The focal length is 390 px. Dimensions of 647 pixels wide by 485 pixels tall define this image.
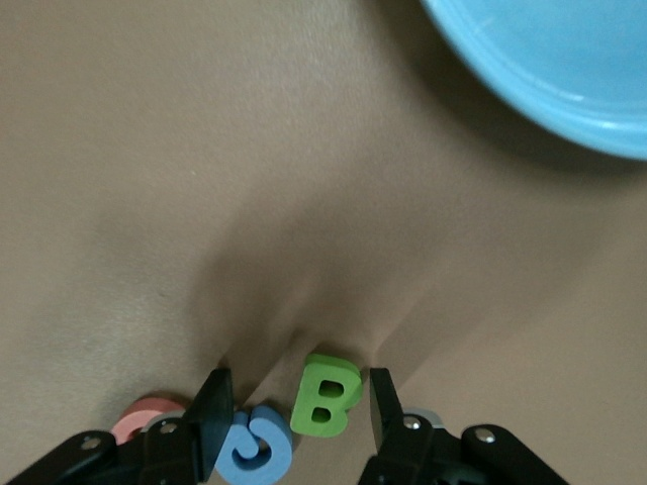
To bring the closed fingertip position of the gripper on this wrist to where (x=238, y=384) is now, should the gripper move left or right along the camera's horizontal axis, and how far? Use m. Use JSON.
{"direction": "left", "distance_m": 0.024}

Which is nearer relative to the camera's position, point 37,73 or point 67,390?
point 37,73

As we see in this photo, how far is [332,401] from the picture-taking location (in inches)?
5.73

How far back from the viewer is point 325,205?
144 mm

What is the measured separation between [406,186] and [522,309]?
2.75 inches

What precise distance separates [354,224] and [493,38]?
78mm

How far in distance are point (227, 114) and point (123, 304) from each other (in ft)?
0.265

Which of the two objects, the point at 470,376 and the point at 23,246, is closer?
the point at 23,246

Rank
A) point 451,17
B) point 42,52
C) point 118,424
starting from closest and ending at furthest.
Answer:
point 451,17 → point 42,52 → point 118,424

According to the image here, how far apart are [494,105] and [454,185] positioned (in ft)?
0.103

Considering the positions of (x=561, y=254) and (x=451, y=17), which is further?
(x=561, y=254)

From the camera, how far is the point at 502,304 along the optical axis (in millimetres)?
156

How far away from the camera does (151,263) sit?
0.145m

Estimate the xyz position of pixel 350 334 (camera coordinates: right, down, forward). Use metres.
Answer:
(0.010, 0.036, 0.155)

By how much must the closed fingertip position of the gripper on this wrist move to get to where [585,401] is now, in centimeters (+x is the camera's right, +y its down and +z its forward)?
(12.3, 0.8, 0.4)

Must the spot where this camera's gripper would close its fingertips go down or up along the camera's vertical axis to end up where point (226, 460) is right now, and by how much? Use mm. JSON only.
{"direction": "down", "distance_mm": 26}

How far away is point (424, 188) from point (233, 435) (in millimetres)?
120

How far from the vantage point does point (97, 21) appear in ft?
0.419

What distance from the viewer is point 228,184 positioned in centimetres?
14.1

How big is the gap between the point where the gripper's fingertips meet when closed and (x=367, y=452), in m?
0.041

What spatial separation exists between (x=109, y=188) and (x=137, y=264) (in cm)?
2.9

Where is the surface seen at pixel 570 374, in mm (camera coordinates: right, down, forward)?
(104, 55, 165)

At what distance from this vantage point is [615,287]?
15.7cm

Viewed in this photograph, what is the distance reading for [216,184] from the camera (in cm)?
14.1

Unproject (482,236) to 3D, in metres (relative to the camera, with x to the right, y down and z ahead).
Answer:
(0.060, -0.003, 0.150)

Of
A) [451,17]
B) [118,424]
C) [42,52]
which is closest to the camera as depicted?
[451,17]

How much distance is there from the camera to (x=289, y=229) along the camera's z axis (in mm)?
145
